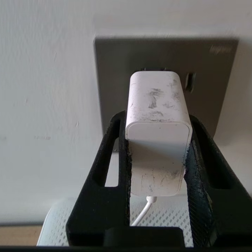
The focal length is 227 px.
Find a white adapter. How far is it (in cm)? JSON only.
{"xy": [158, 140], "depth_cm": 10.3}
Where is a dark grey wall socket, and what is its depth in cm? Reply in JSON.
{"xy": [218, 84], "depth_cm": 15.8}
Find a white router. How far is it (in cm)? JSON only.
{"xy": [57, 224], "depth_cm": 21.6}
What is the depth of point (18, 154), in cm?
20.6
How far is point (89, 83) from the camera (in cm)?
16.7
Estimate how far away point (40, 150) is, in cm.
20.2
